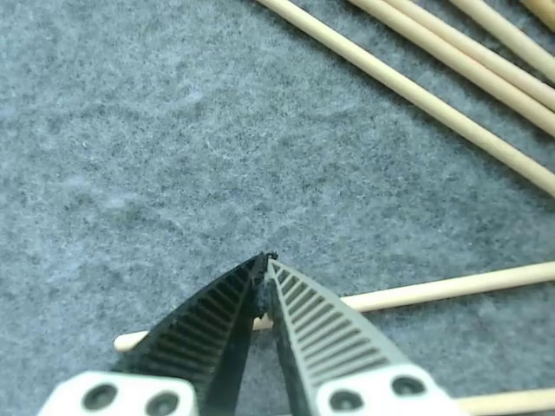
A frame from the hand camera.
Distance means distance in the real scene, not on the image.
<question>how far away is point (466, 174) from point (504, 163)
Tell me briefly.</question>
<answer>roughly 1.2 centimeters</answer>
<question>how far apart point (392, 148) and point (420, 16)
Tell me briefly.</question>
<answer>About 4.5 centimeters, straight-line.</answer>
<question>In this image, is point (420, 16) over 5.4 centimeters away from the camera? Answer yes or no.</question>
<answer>Yes.</answer>
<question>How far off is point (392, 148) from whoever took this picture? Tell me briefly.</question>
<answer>13.2 centimeters from the camera.</answer>
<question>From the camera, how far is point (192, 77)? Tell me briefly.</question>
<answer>14.2 centimeters or so.</answer>
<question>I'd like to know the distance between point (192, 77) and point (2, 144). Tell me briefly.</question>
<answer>7.6 centimeters</answer>
